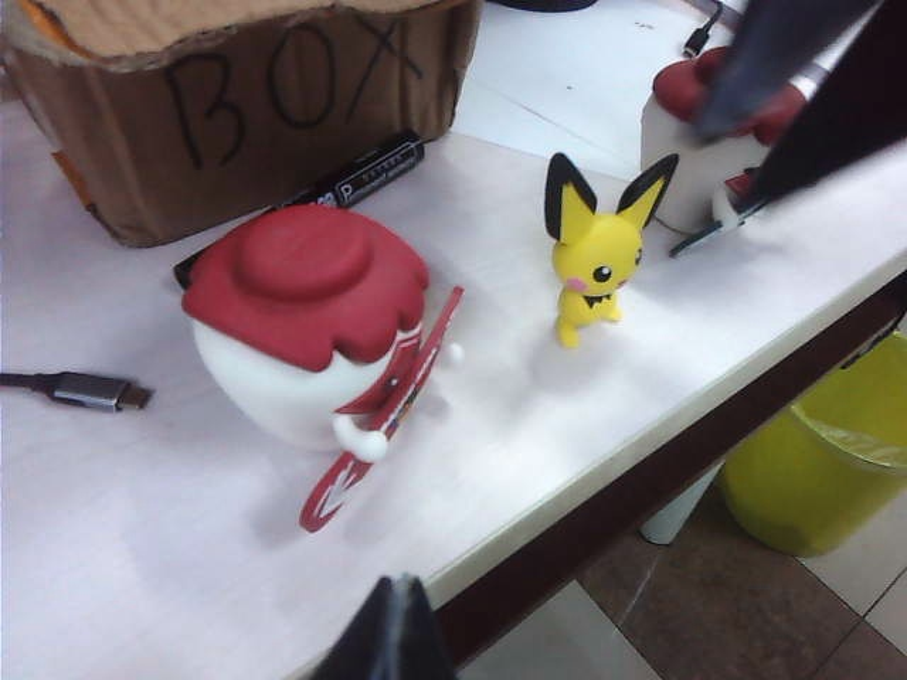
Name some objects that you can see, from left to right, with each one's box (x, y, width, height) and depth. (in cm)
brown cardboard box: [4, 0, 476, 246]; 25.0 cm
black marker pen: [173, 130, 251, 159]; 29.6 cm
red and white figurine: [183, 205, 279, 326]; 16.2 cm
yellow Pichu figurine: [544, 153, 133, 194]; 22.3 cm
yellow trash bin: [720, 333, 187, 224]; 82.3 cm

